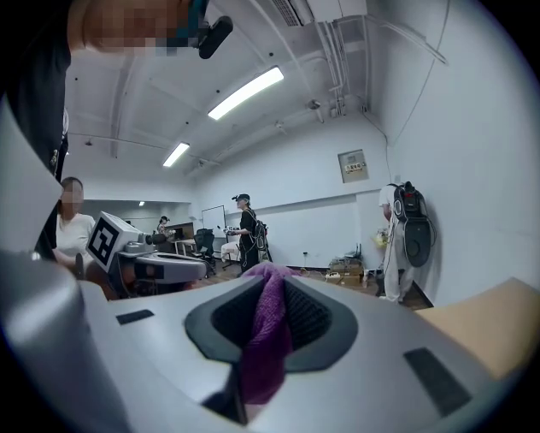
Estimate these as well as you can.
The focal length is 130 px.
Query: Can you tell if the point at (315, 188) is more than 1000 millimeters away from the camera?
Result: yes
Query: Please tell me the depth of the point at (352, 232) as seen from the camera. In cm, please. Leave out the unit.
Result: 223.8
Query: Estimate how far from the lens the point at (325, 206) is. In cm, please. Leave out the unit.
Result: 251.0
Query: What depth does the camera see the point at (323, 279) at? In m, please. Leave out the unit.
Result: 2.301
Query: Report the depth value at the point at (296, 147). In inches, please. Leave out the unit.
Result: 103.2
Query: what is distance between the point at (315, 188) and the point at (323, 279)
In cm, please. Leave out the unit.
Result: 183.8
